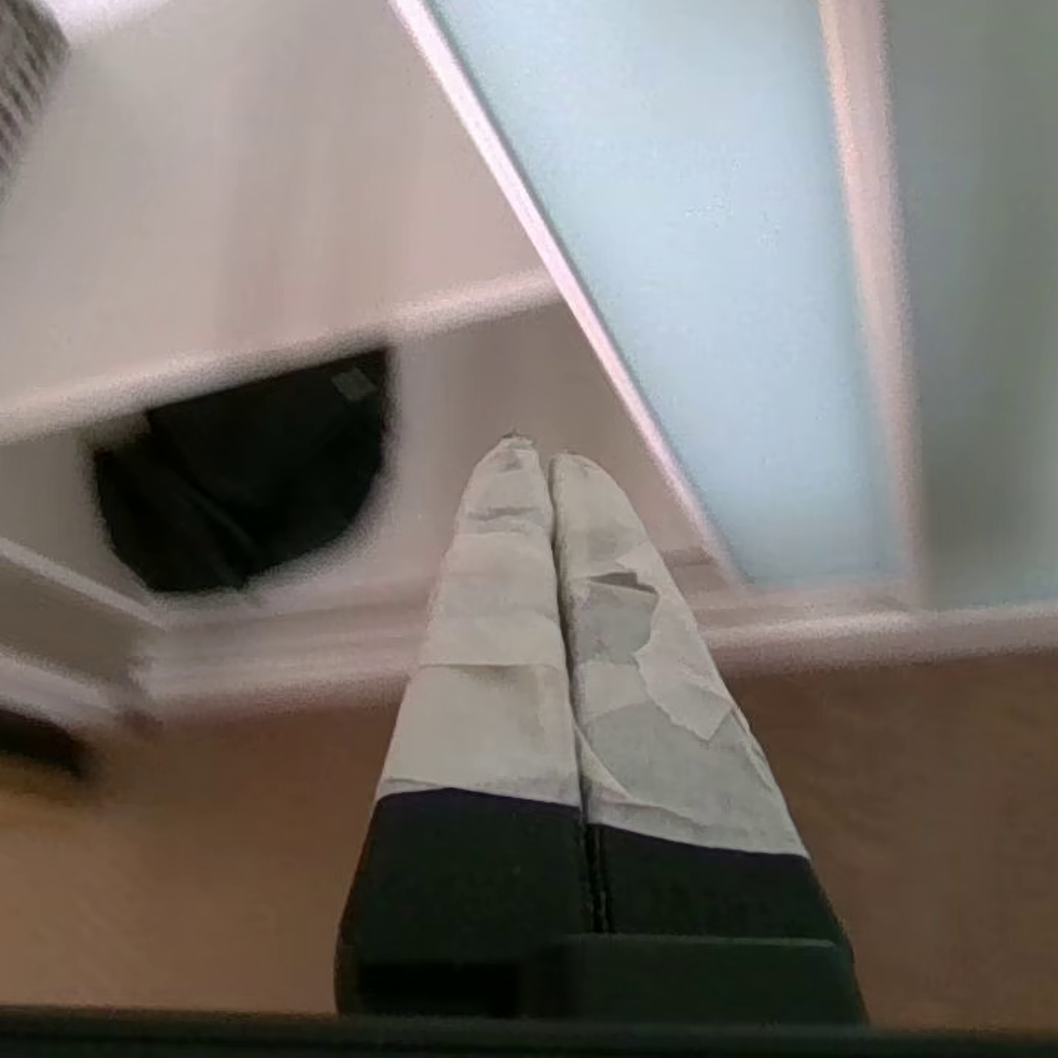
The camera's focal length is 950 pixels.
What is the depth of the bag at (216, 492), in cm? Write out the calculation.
True span ≈ 35.8 cm
Opposite edges: (102, 523), (386, 447)
Apparent span = √((386 − 102)² + (523 − 447)²) = 294 px
Distance = focal length × true span / apparent span = 950 × 35.8 / 294 = 115.7 cm
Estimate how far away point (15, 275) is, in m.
0.857
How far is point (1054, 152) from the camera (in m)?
0.389
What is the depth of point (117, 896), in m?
1.194
